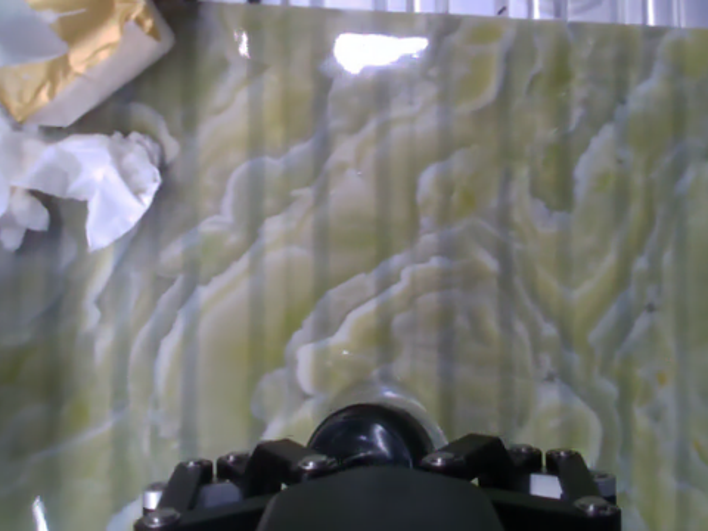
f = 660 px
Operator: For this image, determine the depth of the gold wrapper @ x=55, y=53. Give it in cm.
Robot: 35 cm from the camera.
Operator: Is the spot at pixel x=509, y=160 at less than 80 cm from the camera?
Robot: yes
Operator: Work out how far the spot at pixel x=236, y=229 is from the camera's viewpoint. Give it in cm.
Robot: 42 cm from the camera.
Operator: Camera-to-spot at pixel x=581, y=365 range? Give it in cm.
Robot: Its depth is about 43 cm.
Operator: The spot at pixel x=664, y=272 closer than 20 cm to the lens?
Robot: no
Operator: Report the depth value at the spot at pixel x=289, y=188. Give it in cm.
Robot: I'd estimate 42 cm.
